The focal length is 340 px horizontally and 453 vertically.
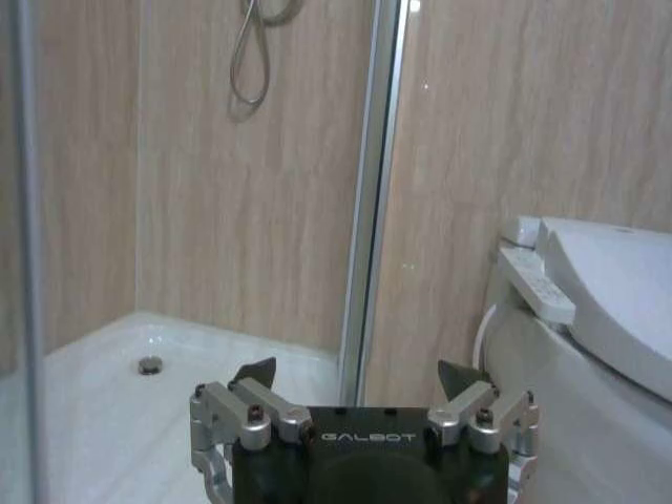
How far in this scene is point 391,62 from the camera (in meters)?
0.727

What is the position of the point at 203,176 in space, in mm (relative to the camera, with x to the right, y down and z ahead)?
(-473, -202, 1169)

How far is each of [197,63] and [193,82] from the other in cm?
4.8

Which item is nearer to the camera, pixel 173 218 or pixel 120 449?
pixel 120 449

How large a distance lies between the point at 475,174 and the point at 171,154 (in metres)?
1.017

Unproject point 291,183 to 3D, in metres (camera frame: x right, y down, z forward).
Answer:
(-0.168, -0.183, 1.152)

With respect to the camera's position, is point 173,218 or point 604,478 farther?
point 173,218

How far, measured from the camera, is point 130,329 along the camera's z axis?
1143mm

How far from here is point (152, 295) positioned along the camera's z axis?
1.220 meters

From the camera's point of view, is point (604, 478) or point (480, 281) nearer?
point (604, 478)

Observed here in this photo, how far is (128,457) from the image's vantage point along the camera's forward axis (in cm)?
75.9

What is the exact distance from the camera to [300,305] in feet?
3.897

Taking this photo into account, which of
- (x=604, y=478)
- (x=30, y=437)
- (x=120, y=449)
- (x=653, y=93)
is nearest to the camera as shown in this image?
(x=30, y=437)

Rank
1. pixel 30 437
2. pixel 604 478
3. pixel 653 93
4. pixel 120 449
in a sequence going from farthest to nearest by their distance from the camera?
pixel 653 93
pixel 120 449
pixel 604 478
pixel 30 437

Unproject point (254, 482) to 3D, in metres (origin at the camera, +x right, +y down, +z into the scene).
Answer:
(-0.033, 0.064, 0.128)

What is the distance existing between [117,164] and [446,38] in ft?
3.587

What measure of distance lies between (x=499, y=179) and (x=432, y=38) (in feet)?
1.307

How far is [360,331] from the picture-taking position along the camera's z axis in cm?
78.8

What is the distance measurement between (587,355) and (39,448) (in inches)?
35.14

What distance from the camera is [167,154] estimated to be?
1170mm

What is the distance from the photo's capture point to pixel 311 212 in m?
1.156

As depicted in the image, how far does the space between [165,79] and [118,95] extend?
148 mm

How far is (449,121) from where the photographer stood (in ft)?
3.611
